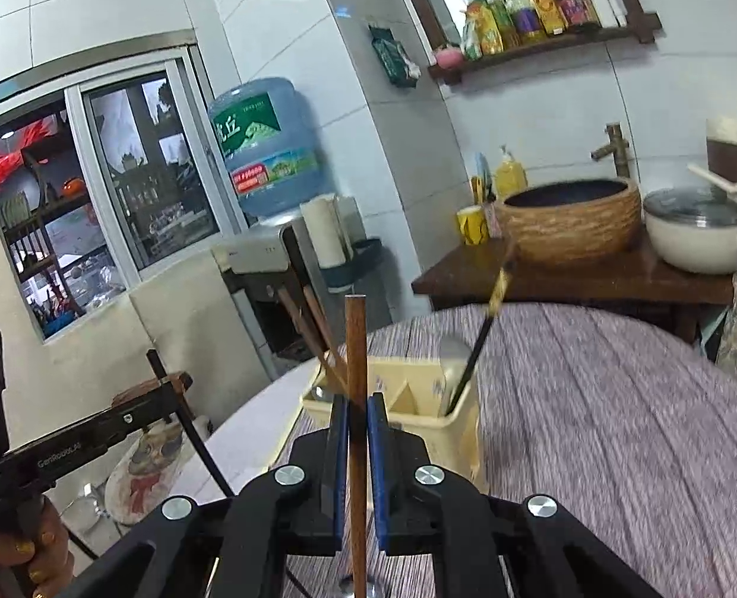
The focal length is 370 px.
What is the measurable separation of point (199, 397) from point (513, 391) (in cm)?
94.2

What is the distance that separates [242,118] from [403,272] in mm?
622

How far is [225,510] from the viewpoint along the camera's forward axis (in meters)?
0.069

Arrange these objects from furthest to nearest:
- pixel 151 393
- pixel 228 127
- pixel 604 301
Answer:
pixel 228 127 → pixel 604 301 → pixel 151 393

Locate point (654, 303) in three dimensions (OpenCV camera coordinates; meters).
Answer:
(0.567, 0.003, 0.562)

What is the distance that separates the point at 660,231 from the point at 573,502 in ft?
1.824

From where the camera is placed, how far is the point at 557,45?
74.0cm

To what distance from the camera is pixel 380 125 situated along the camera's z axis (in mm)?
886

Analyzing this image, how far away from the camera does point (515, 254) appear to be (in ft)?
2.724

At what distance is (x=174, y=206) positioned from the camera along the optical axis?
1.050 metres

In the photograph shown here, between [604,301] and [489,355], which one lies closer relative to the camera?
[489,355]

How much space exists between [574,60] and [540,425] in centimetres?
100.6

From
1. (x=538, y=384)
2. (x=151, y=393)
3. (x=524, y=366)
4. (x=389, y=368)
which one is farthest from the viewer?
(x=524, y=366)

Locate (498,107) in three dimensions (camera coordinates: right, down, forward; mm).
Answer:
(416, -611, 998)

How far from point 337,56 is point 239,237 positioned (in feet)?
1.956

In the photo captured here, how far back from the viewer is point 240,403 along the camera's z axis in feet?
3.703

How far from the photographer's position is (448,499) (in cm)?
6.9

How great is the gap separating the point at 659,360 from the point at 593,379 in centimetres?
10.8

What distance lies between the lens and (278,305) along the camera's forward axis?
3.509 ft

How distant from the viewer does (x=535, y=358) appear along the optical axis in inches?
19.42

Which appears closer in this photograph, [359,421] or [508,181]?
[359,421]

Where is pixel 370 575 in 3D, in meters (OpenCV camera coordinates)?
(0.004, 0.253, 0.265)

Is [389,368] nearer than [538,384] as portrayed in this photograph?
Yes
